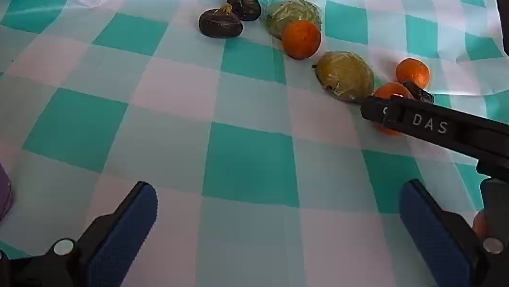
If the plastic-wrapped yellow-green fruit near 342,74 stays put, which way does the wrinkled dark fruit near 244,3 go to reach it, right or left?
right

With the gripper camera view in mind, would the small orange near 300,35 be narrower than 0.02 m?
nope

To put the plastic-wrapped yellow-green fruit near 342,74 at the wrinkled dark fruit near 244,3, which way in the frame must it move? Answer with up or down.
up

How should the wrinkled dark fruit near 244,3 be displaced, using the camera's left/right, up/down and forward/back directions, so that it sits where the small orange near 300,35 is? (Unit: m) Count right and down and forward as positive.
(+0.057, +0.044, -0.032)

